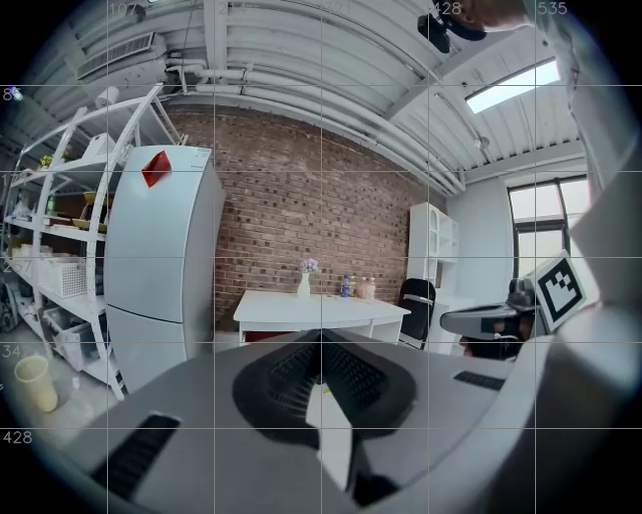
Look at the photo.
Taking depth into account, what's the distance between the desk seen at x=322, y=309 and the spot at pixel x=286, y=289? 46.4 cm.
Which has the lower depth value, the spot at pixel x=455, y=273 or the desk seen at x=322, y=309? The desk seen at x=322, y=309.
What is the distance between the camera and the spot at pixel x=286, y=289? 129.3 cm.
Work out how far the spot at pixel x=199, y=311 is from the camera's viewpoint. 75.6 cm.
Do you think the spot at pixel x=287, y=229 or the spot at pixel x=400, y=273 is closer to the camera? The spot at pixel x=287, y=229.
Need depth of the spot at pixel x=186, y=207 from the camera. 53.1 cm.
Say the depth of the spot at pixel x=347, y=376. 7.1 cm.
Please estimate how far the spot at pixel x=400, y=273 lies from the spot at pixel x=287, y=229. 147.8 cm.
